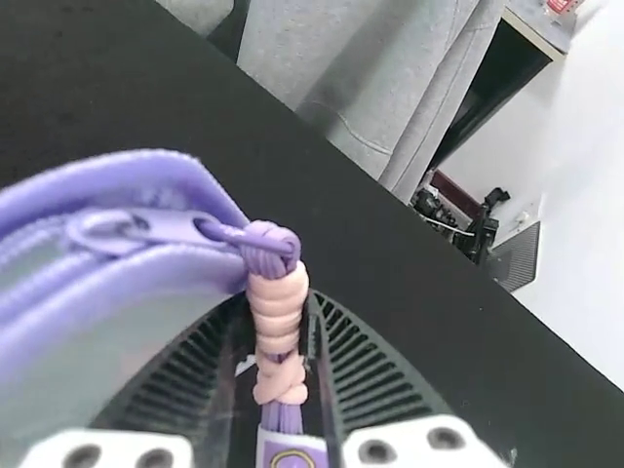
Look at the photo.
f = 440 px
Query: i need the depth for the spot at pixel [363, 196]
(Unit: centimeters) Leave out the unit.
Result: 44.7
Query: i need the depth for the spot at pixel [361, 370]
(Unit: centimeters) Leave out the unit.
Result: 9.9
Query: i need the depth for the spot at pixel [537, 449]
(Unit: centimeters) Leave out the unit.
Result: 37.6
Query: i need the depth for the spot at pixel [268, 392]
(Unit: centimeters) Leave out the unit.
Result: 13.5
